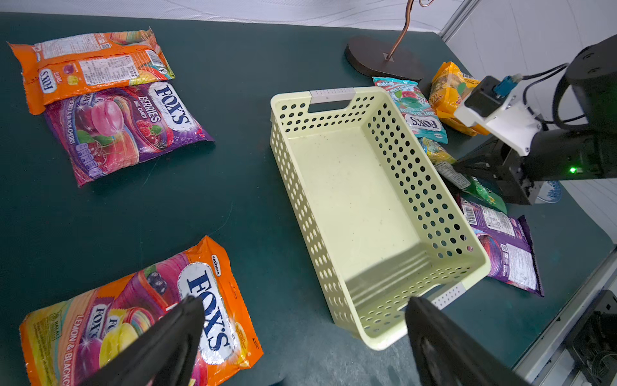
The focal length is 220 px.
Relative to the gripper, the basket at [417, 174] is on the right.
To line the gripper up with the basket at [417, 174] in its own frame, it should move 0.18 m right and 0.05 m down.
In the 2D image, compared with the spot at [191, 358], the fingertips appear higher.
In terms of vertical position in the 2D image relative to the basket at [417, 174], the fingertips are further down.
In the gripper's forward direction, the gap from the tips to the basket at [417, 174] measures 0.26 m.
